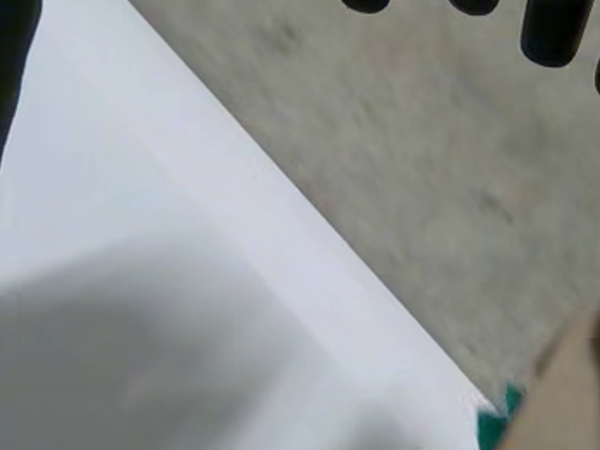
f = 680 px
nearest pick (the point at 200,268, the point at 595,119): the point at 200,268
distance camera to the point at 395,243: 54.4 centimetres
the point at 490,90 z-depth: 50.1 centimetres
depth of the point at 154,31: 55.2 centimetres
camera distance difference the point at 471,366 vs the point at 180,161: 13.9 centimetres
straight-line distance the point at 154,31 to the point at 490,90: 26.7 centimetres
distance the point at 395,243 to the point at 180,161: 20.7 centimetres
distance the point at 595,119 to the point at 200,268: 31.8 centimetres
